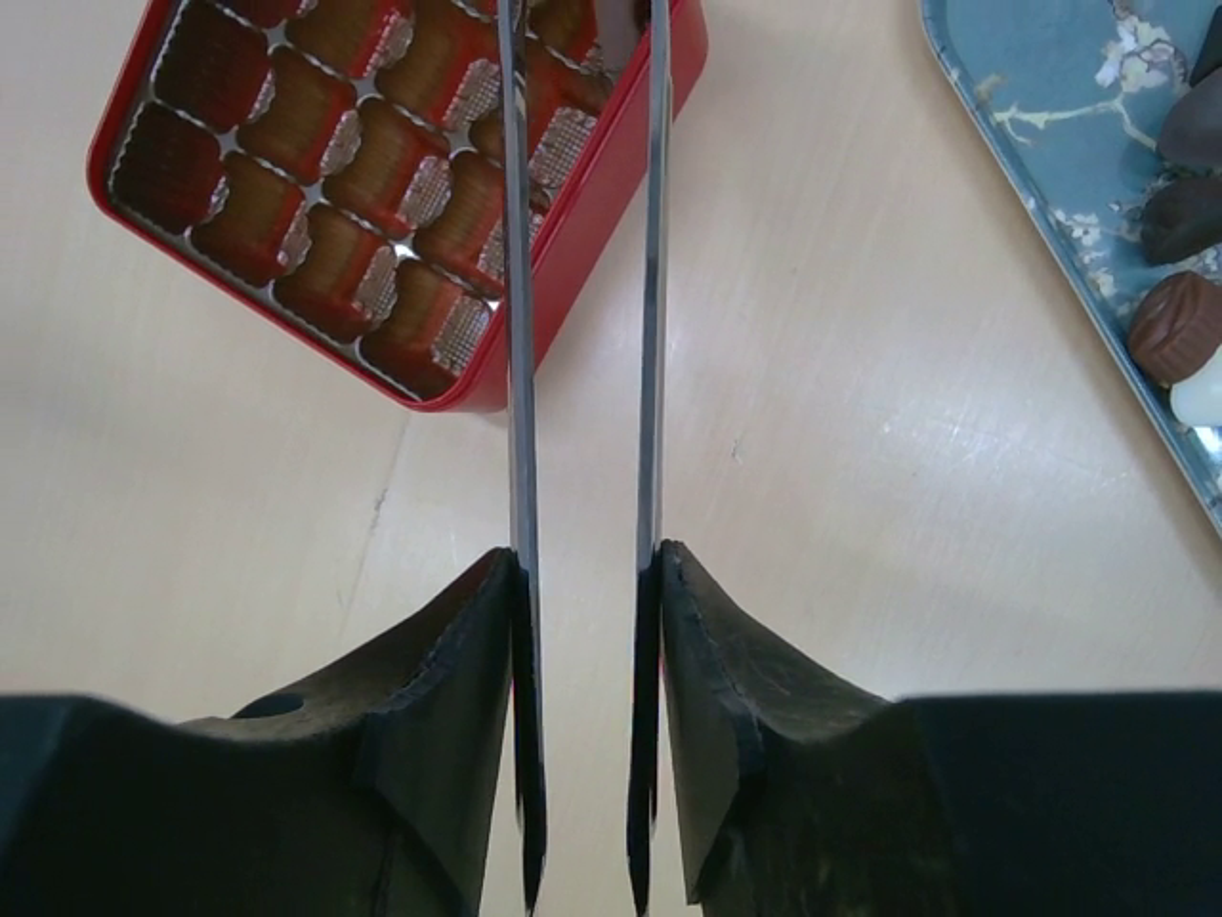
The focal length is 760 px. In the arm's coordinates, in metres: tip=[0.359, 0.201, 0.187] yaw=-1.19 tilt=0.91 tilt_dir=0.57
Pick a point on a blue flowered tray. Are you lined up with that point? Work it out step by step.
Blue flowered tray: pixel (1072, 85)
Going straight down, the gripper lands at: (698, 514)
Error right in the picture: about 0.134 m
Error up in the picture: about 0.149 m
Picture right, in the arm's axes = (cos(yaw), sin(yaw)) = (cos(-1.19), sin(-1.19)) = (0.372, -0.928)
Picture up, in the arm's axes = (-sin(yaw), cos(yaw)) = (0.928, 0.372)
Move = error right * picture right + error up * picture up = 0.134 * (0.372, -0.928) + 0.149 * (0.928, 0.372) = (0.188, -0.069) m
Goal = tip + move = (0.359, 0.201) + (0.188, -0.069) = (0.547, 0.132) m
Distance to move = sqrt(0.188^2 + (-0.069)^2) = 0.200 m
Lined up (within 0.02 m)? 0.200 >= 0.02, so no
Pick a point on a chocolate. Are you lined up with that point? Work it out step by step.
Chocolate: pixel (1180, 218)
Going straight down, the gripper lands at: (698, 514)
Error right in the picture: about 0.158 m
Error up in the picture: about 0.094 m
Picture right, in the arm's axes = (cos(yaw), sin(yaw)) = (cos(-1.19), sin(-1.19)) = (0.372, -0.928)
Picture up, in the arm's axes = (-sin(yaw), cos(yaw)) = (0.928, 0.372)
Move = error right * picture right + error up * picture up = 0.158 * (0.372, -0.928) + 0.094 * (0.928, 0.372) = (0.146, -0.112) m
Goal = tip + move = (0.359, 0.201) + (0.146, -0.112) = (0.505, 0.089) m
Distance to move = sqrt(0.146^2 + (-0.112)^2) = 0.184 m
Lined up (within 0.02 m)? 0.184 >= 0.02, so no
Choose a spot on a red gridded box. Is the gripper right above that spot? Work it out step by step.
Red gridded box: pixel (302, 148)
Going straight down, the gripper lands at: (698, 514)
Error right in the picture: about -0.151 m
Error up in the picture: about 0.150 m
Picture right, in the arm's axes = (cos(yaw), sin(yaw)) = (cos(-1.19), sin(-1.19)) = (0.372, -0.928)
Picture up, in the arm's axes = (-sin(yaw), cos(yaw)) = (0.928, 0.372)
Move = error right * picture right + error up * picture up = -0.151 * (0.372, -0.928) + 0.150 * (0.928, 0.372) = (0.083, 0.196) m
Goal = tip + move = (0.359, 0.201) + (0.083, 0.196) = (0.442, 0.397) m
Distance to move = sqrt(0.083^2 + 0.196^2) = 0.213 m
Lined up (within 0.02 m)? 0.213 >= 0.02, so no
